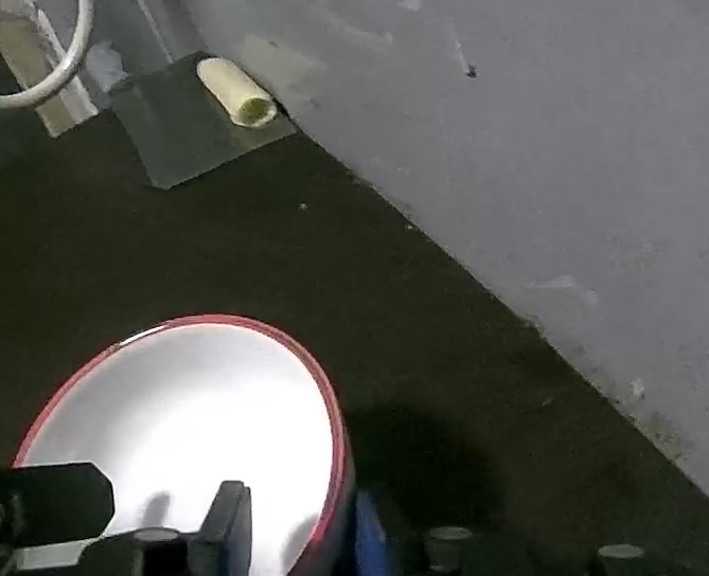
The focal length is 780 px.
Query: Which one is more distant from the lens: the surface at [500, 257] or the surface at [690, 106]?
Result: The surface at [500, 257].
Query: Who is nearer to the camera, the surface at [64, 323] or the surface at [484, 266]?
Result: The surface at [484, 266].
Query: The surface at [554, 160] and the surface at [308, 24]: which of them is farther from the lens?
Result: The surface at [308, 24].
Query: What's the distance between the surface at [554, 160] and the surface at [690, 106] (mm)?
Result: 59 mm.
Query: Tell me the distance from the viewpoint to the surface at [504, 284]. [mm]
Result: 260 mm.
